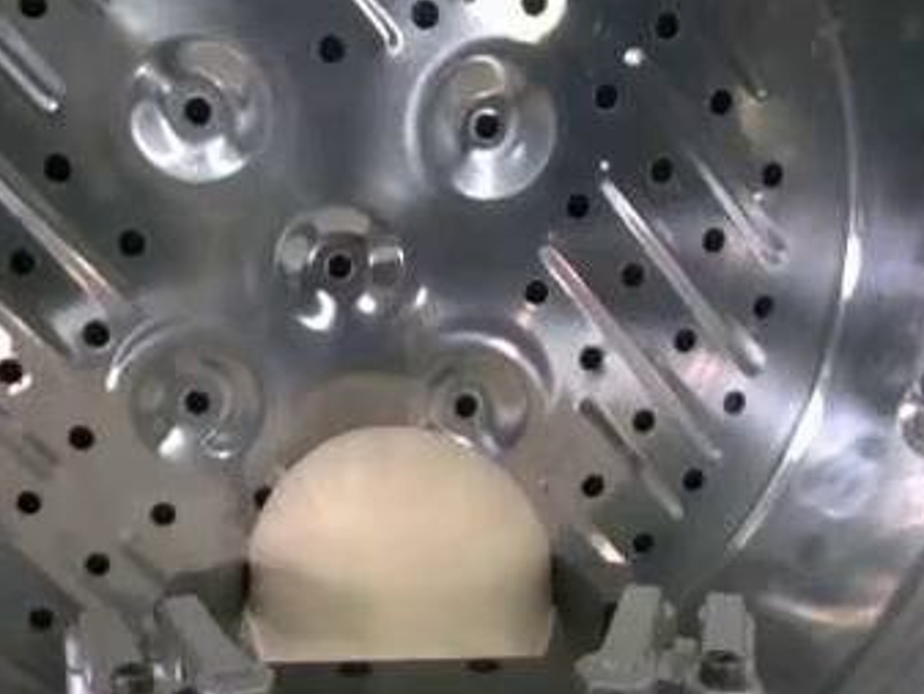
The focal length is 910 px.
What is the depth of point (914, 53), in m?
0.21
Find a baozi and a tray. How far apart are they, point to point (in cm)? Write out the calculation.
Baozi: at (396, 552), depth ≈ 22.8 cm
Tray: at (319, 144), depth ≈ 22.4 cm
Offset in the image plane ≈ 10.4 cm
Depth offset = 22.8 − 22.4 = 0.4 cm
Total distance = √(offset in the image plane² + depth offset²) = √(10.4² + 0.4²) = 10.4 cm
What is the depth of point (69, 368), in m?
0.23
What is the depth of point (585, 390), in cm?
24.8
